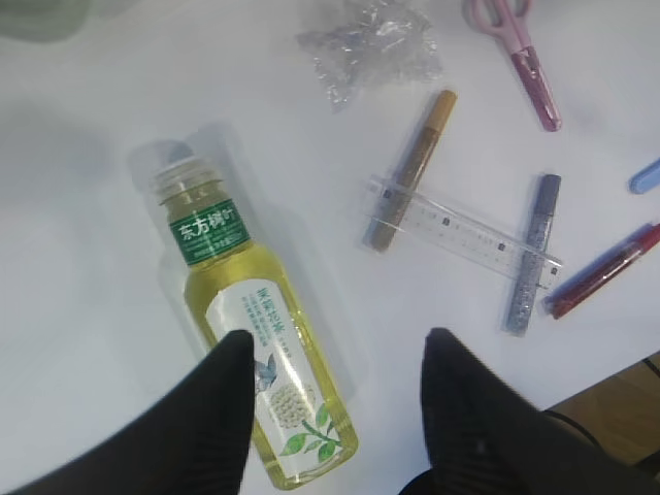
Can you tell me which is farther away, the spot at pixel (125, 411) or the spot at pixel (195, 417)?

The spot at pixel (125, 411).

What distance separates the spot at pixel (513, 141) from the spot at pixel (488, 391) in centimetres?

34.6 cm.

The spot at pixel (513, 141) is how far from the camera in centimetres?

40.0 cm.

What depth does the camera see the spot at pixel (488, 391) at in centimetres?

8.8 cm.

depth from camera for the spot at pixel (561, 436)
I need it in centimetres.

7.5 cm.

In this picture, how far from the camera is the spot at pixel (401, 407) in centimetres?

37.8 cm.

